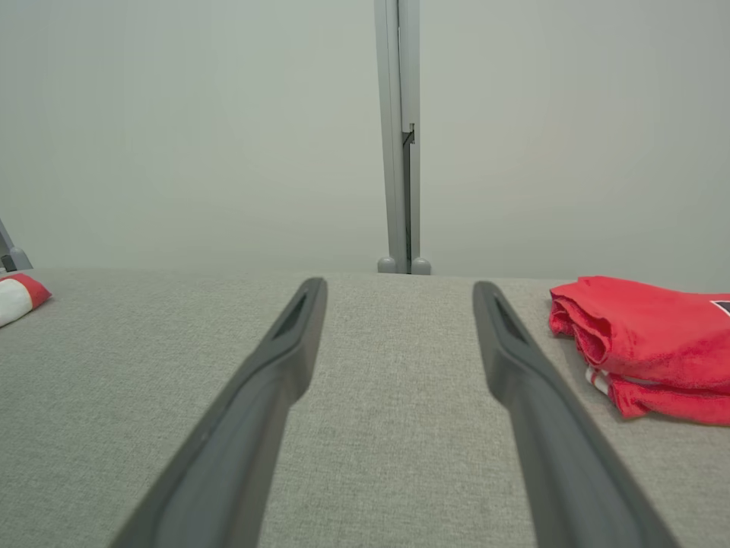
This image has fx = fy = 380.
> How far back from the lens is the red jersey at x=695, y=351? Answer in a sentence.
From where the picture was taken, the red jersey at x=695, y=351 is about 23.4 centimeters away.
> Tell me the distance between the camera and the spot at x=351, y=350. Answer in a sentence.
From where the picture was taken, the spot at x=351, y=350 is about 32.3 centimeters away.
> need distance the red jersey at x=695, y=351 to the spot at x=563, y=431
Answer in a sentence.
The red jersey at x=695, y=351 and the spot at x=563, y=431 sit about 26.3 centimeters from each other.
> Determine the additional camera distance of the spot at x=666, y=278 over the spot at x=110, y=420. Answer in a sentence.
The camera's distance to the spot at x=666, y=278 is greater than its distance to the spot at x=110, y=420 by 35.0 centimeters.
